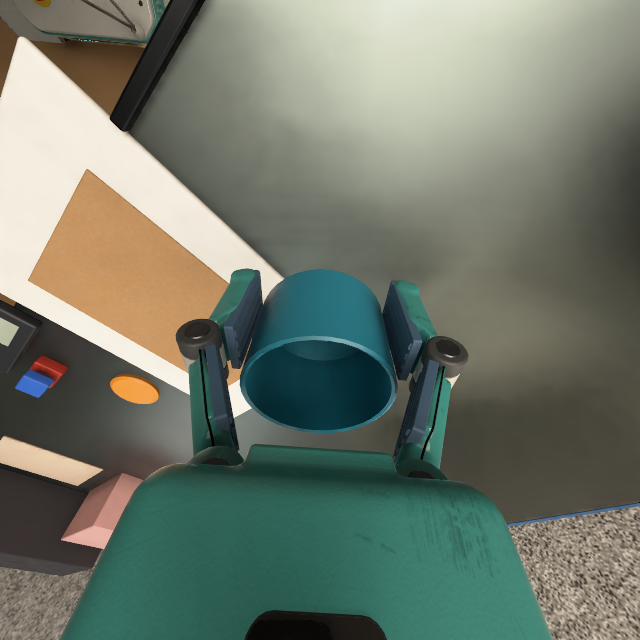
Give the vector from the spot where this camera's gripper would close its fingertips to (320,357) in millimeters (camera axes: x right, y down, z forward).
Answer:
(-1, 30, 39)

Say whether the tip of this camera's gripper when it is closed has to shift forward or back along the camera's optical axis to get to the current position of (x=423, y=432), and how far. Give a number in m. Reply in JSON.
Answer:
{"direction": "back", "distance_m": 0.061}

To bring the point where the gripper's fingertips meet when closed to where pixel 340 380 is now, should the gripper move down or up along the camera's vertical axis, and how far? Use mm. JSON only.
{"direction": "down", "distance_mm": 42}

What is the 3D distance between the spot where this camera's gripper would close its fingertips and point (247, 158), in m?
0.200

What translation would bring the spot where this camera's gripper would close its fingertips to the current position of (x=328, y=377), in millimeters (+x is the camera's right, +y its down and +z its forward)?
(3, 41, 30)

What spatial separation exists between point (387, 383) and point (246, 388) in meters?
0.063

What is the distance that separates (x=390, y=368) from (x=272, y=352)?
0.075 meters

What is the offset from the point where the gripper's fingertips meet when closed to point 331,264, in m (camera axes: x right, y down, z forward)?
(0.012, -0.059, 0.187)

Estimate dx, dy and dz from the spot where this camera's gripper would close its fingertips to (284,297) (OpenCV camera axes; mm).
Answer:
(-18, -4, -12)

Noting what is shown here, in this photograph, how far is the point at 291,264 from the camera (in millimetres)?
325

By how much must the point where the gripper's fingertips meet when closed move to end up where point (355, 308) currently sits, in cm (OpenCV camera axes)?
(1.3, 0.2, -1.9)

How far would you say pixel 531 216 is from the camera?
28.2 centimetres

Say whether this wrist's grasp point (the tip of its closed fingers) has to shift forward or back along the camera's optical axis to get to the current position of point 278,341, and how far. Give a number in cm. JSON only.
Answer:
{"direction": "back", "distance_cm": 3.5}

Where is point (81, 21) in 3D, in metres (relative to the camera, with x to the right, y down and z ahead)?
(-0.518, -0.648, 0.599)

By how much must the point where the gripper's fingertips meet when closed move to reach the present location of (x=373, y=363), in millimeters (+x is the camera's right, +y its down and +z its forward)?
(27, 30, 14)

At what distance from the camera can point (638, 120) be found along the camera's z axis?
0.230m

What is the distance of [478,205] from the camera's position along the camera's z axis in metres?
0.277

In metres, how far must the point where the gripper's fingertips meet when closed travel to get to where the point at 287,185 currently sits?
0.187

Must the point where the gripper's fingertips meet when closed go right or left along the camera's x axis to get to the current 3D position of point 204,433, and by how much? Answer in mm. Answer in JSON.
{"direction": "left", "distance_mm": 34}

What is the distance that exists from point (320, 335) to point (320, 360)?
0.080m
